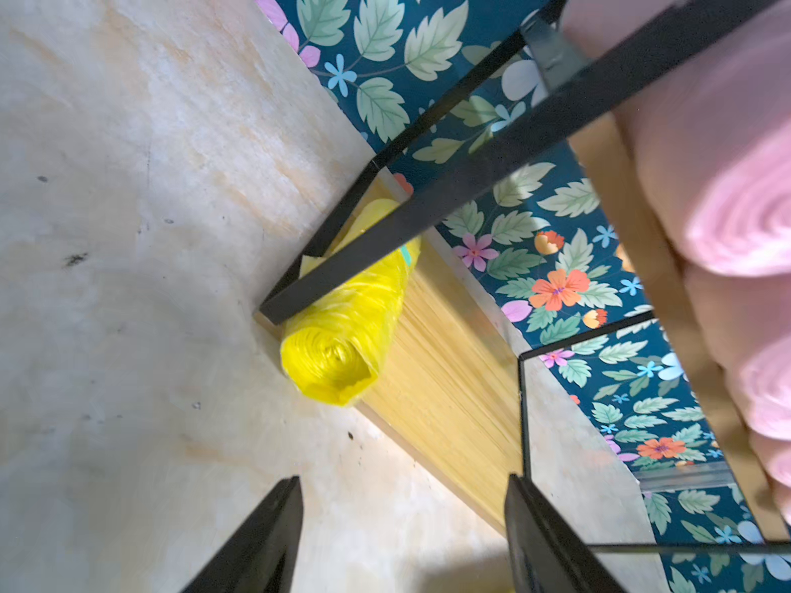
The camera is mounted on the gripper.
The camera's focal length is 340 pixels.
When the yellow roll seen at column 337, row 337 is moved over to the pink trash-bag roll seen at column 769, row 132, does it end up farther from the camera or closer to it? Format: JSON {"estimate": "closer"}
The pink trash-bag roll seen at column 769, row 132 is the target. Which way does the yellow roll seen at column 337, row 337 have to move in the image to reach it, right or left? Format: JSON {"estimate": "right"}
For moving the pink trash-bag roll seen at column 769, row 132 to the yellow roll seen at column 337, row 337, state the direction in the image: up or down. Format: JSON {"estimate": "down"}
